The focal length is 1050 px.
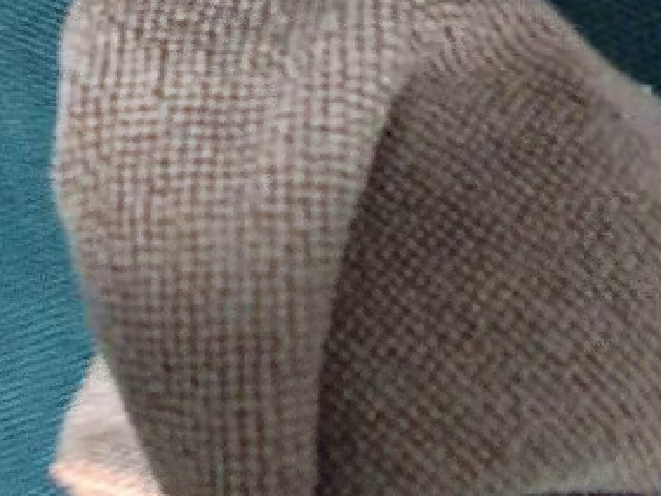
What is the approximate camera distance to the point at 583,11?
18.1 centimetres

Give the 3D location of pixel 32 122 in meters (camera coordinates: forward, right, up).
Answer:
(0.185, -0.053, 0.022)

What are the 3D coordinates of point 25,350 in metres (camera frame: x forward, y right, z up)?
(0.202, -0.059, -0.020)

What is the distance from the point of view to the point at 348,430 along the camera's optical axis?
8.7cm

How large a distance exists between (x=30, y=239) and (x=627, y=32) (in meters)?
0.110

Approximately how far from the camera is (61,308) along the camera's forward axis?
0.198 metres

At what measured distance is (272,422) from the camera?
0.269 ft

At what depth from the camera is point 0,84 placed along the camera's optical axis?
18.2cm

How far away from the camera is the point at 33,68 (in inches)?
7.13

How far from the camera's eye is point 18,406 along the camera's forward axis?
0.680 ft

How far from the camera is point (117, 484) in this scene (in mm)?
197

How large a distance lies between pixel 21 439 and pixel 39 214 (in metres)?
0.050

